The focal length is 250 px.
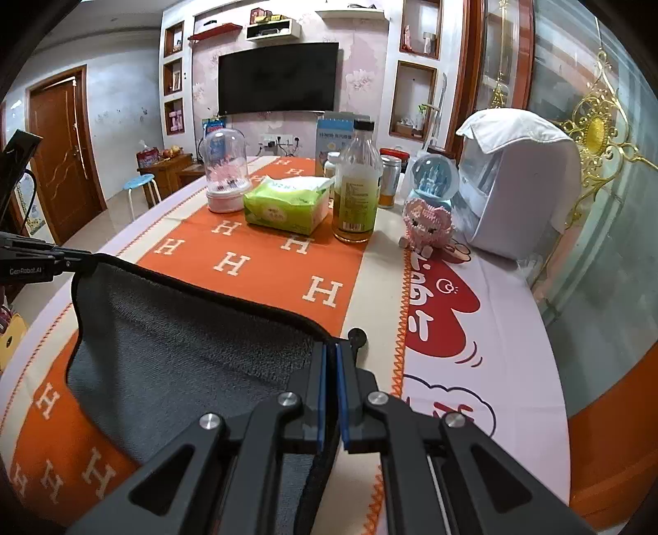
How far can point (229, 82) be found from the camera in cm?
158.7

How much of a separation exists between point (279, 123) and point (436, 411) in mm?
2337

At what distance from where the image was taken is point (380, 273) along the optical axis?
37.2 centimetres

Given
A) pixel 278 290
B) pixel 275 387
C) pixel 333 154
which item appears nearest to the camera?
pixel 275 387

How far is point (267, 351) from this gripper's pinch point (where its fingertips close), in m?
0.05

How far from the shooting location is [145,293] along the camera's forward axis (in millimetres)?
178

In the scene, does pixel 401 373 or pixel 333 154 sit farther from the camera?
pixel 333 154

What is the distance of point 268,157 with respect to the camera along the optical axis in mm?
825

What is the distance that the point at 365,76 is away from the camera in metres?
1.46

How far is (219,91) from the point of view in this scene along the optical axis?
5.436ft

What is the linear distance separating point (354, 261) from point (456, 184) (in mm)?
252

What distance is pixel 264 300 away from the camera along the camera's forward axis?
1.041ft

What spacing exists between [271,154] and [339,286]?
2.15m

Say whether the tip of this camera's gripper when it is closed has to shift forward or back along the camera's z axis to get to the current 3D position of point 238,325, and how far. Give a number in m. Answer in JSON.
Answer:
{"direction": "forward", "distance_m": 0.034}

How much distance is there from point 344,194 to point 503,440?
0.40 metres

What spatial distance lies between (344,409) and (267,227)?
42.0cm

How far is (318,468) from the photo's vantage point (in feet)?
0.36

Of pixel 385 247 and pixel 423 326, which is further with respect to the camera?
pixel 385 247

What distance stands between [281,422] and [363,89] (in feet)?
7.10

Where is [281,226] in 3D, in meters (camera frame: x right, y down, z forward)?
(-0.087, -0.099, 0.434)

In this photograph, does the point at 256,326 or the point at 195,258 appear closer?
the point at 256,326

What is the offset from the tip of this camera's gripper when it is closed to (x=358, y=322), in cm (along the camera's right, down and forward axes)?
(3.3, 1.1, 17.3)

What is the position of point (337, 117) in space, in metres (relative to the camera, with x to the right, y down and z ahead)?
(0.017, -0.399, 0.513)

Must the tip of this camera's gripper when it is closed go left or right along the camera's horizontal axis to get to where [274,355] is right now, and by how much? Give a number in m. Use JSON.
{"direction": "left", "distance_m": 0.037}

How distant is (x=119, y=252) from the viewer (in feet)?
1.24

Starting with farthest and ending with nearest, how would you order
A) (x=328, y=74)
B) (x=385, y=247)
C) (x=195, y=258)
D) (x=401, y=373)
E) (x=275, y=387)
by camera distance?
(x=328, y=74)
(x=385, y=247)
(x=195, y=258)
(x=401, y=373)
(x=275, y=387)

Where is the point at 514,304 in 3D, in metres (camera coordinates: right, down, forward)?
(0.313, 0.037, 0.344)
